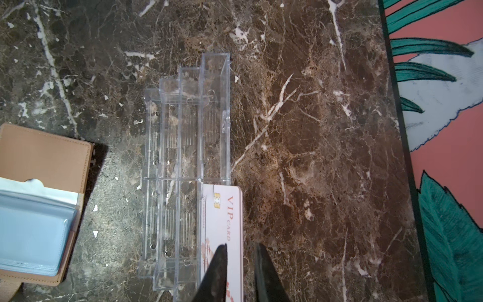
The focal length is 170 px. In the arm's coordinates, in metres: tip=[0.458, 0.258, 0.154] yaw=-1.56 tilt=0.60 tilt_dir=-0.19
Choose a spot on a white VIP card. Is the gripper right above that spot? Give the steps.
White VIP card: at (222, 218)
Where the gripper would land: (232, 237)
Error right in the picture ≈ -0.007 m
Error up in the picture ≈ 0.010 m
Picture right, in the arm's axes = (cos(yaw), sin(yaw)) = (cos(-1.56), sin(-1.56)) = (0.011, -1.000)
Picture up, in the arm's axes = (-sin(yaw), cos(yaw)) = (1.000, 0.011)
Move = error right × picture right + error up × picture up = -0.007 × (0.011, -1.000) + 0.010 × (1.000, 0.011) = (0.010, 0.007) m
Goal = tip + move = (0.458, 0.258) + (0.010, 0.007) = (0.468, 0.265) m
Distance to move = √(0.010² + 0.007²) = 0.012 m
Lined up (within 0.02 m)? 0.012 < 0.02, so yes
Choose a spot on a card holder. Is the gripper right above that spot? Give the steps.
Card holder: at (41, 249)
Where the gripper would land: (232, 237)
Error right in the picture ≈ -0.207 m
Error up in the picture ≈ -0.033 m
Picture right, in the arm's axes = (cos(yaw), sin(yaw)) = (cos(-1.56), sin(-1.56)) = (0.011, -1.000)
Picture up, in the arm's axes = (-sin(yaw), cos(yaw)) = (1.000, 0.011)
Move = error right × picture right + error up × picture up = -0.207 × (0.011, -1.000) + (-0.033) × (1.000, 0.011) = (-0.035, 0.207) m
Goal = tip + move = (0.458, 0.258) + (-0.035, 0.207) = (0.423, 0.465) m
Distance to move = √((-0.035)² + 0.207²) = 0.210 m
Lined up (within 0.02 m)? 0.210 ≥ 0.02, so no
